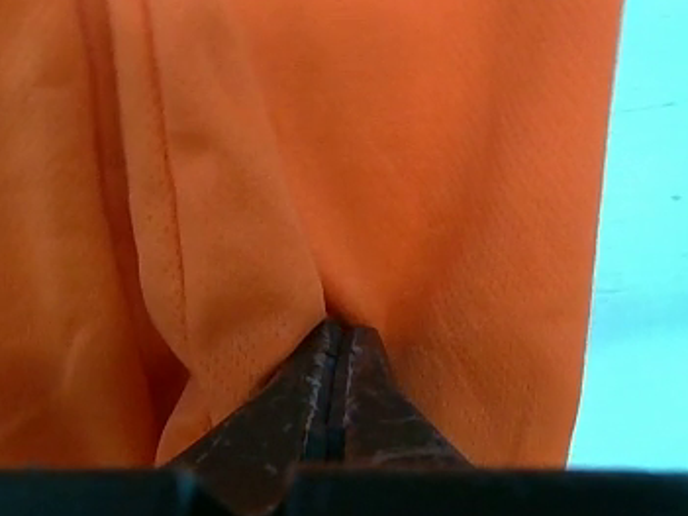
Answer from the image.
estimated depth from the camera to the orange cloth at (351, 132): 5.4 inches.
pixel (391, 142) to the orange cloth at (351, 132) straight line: 0.3 inches.
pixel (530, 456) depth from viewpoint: 5.9 inches.
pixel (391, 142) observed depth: 5.4 inches.
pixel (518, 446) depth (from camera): 5.9 inches.
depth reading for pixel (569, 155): 5.3 inches.
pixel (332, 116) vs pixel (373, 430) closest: Pixel (373, 430).
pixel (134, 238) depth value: 5.4 inches.
